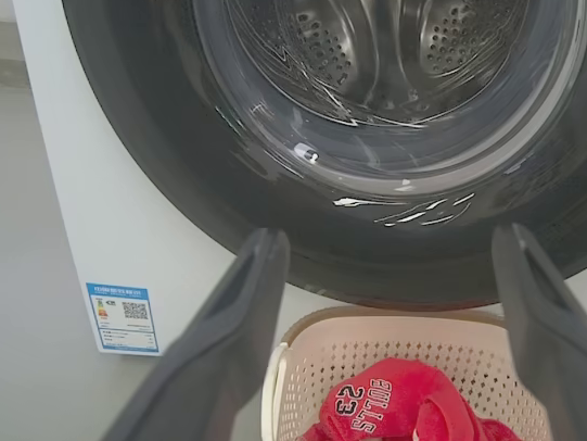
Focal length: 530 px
Of the point at (114, 372) and the point at (191, 140), is the latter farther from the camera? (yes/no)
no
distance camera the point at (170, 224)
Round it.
57 centimeters
Depth estimate for the point at (252, 22), please. Round it.
47 centimeters
please estimate depth for the point at (36, 406)
Round it.
67 centimeters
The point at (28, 145) vs the point at (420, 353): how much deeper into the scene is the first? Round it.
53 centimeters
Kindly provide the distance between the point at (420, 353) and the point at (170, 224). Round it.
31 centimeters
